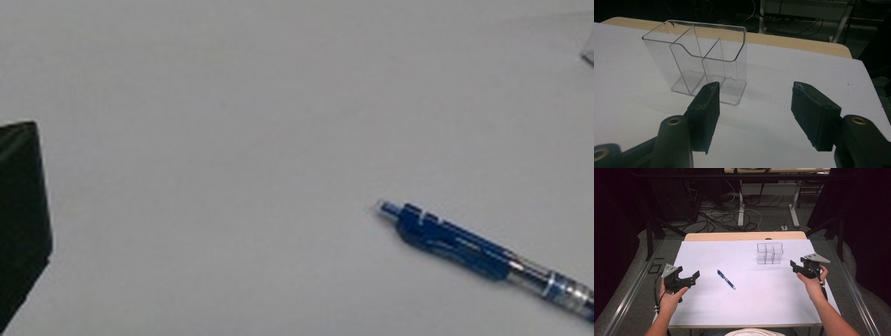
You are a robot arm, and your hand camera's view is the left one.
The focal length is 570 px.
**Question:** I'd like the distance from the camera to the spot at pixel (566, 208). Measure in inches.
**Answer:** 11.2 in

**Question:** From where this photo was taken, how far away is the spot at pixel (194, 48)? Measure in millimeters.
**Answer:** 330 mm

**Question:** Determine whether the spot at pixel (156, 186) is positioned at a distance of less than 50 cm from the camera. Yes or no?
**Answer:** Yes

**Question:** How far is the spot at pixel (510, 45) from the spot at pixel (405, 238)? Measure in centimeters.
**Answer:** 21.2 cm

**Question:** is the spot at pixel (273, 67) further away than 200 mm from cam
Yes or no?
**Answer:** Yes

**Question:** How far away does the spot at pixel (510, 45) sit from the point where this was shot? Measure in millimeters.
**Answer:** 396 mm

